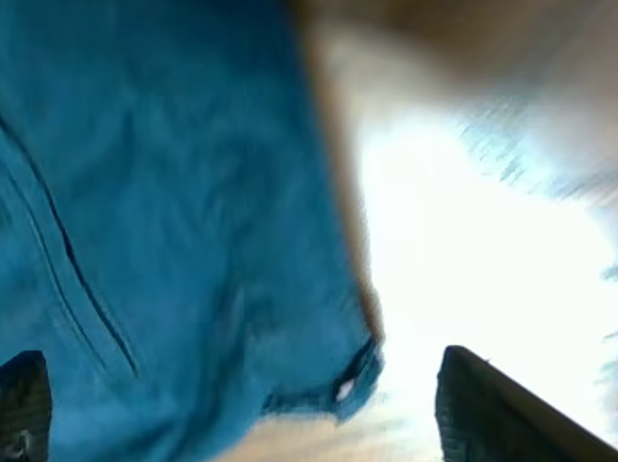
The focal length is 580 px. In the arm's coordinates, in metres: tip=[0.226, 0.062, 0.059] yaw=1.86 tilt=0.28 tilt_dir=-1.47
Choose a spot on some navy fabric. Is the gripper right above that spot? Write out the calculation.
Navy fabric: pixel (2, 170)
Spot straight below the gripper: (308, 224)
Gap right in the image: about -0.093 m
Gap up in the image: about 0.007 m
Image right, in the arm's axes = (cos(yaw), sin(yaw)) = (cos(1.86), sin(1.86)) = (-0.285, 0.958)
Image up, in the arm's axes = (-sin(yaw), cos(yaw)) = (-0.958, -0.285)
Move = gap right * image right + gap up * image up = -0.093 * (-0.285, 0.958) + 0.007 * (-0.958, -0.285) = (0.020, -0.091) m
Goal = tip + move = (0.226, 0.062) + (0.020, -0.091) = (0.246, -0.029) m
Length of the move = sqrt(0.020^2 + (-0.091)^2) = 0.093 m
Lined up (within 0.02 m)? 0.093 >= 0.02, so no
